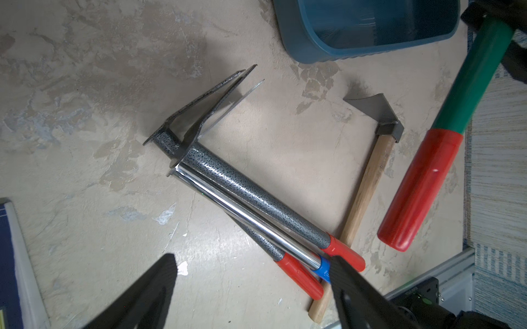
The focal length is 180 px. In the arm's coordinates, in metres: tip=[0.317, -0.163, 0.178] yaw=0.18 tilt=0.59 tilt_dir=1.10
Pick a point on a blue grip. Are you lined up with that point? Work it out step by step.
Blue grip: at (322, 272)
Where the gripper would land: (209, 200)
Error right in the picture ≈ 0.153 m
Error up in the picture ≈ -0.102 m
Picture right, in the arm's axes = (cos(yaw), sin(yaw)) = (cos(0.18), sin(0.18)) = (0.984, 0.179)
Picture up, in the arm's axes = (-sin(yaw), cos(yaw)) = (-0.179, 0.984)
Move = error right × picture right + error up × picture up = 0.153 × (0.984, 0.179) + (-0.102) × (-0.179, 0.984) = (0.169, -0.073) m
Target = tip + move = (0.317, -0.163) + (0.169, -0.073) = (0.486, -0.236) m
Length of the move = √(0.169² + (-0.073)²) = 0.184 m
Lined up (within 0.02 m)? 0.184 ≥ 0.02, so no
